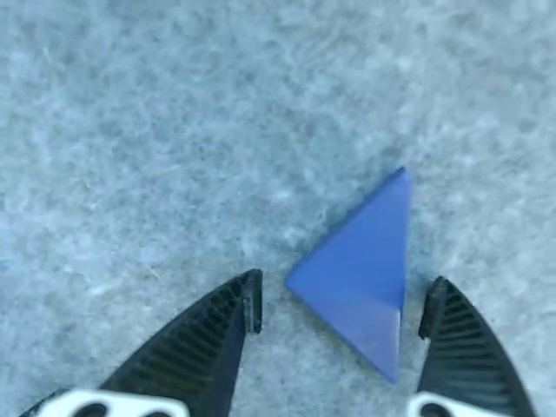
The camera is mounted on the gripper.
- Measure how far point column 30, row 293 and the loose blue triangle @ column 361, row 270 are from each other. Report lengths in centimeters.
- 11.2 cm
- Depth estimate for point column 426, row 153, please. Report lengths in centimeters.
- 10.9 cm
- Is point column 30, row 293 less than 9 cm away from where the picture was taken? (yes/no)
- No
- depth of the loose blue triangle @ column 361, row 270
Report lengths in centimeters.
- 10.9 cm
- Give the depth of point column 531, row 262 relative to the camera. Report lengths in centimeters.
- 11.5 cm
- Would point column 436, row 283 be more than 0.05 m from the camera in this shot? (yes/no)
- Yes
